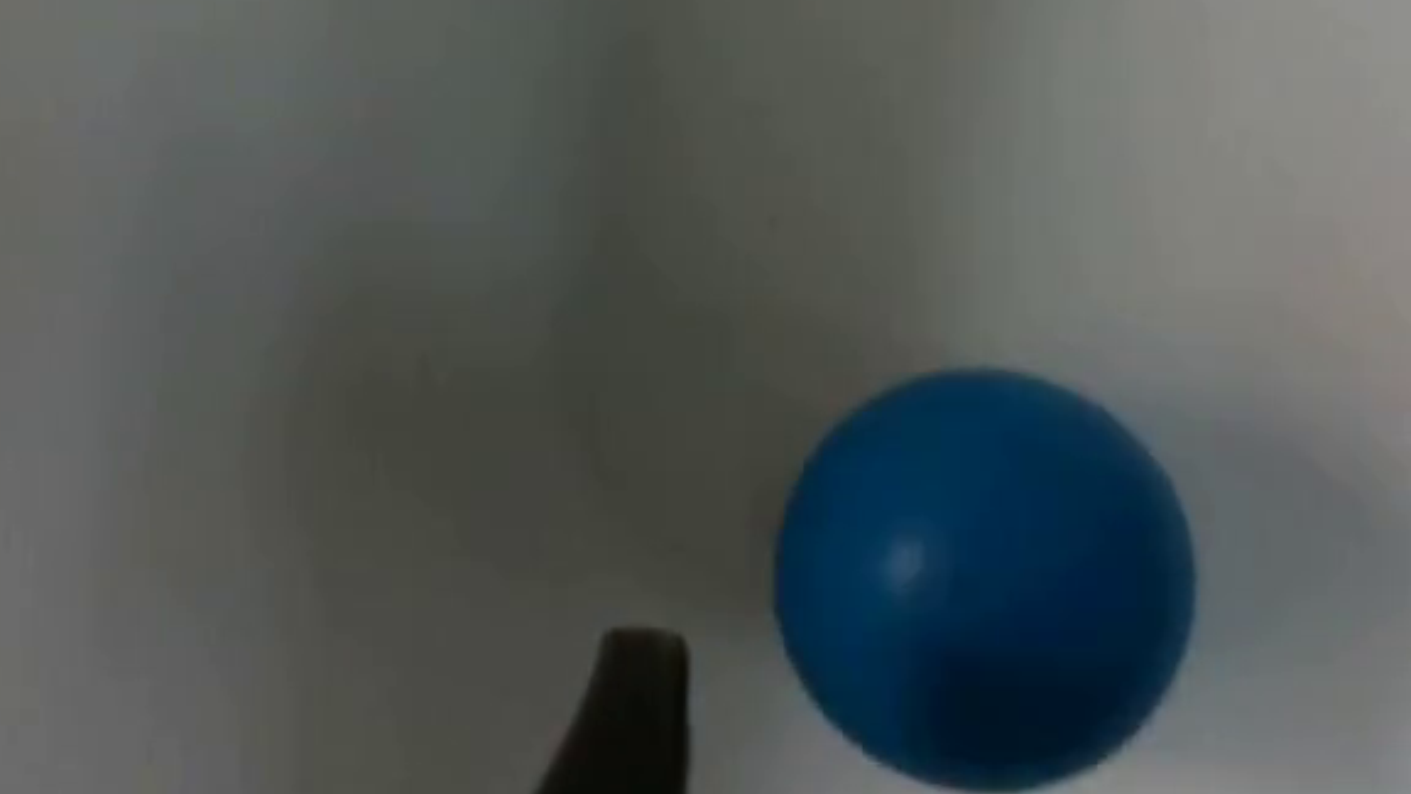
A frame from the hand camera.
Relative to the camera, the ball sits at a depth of 0.149 m.
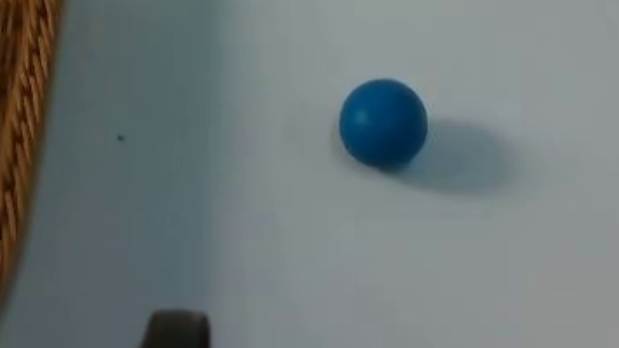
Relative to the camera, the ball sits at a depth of 0.500 m.
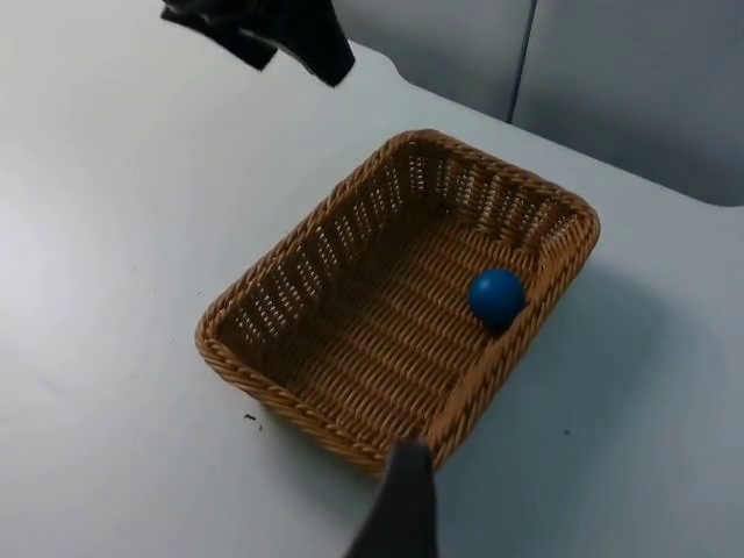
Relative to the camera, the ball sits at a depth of 0.532 m.
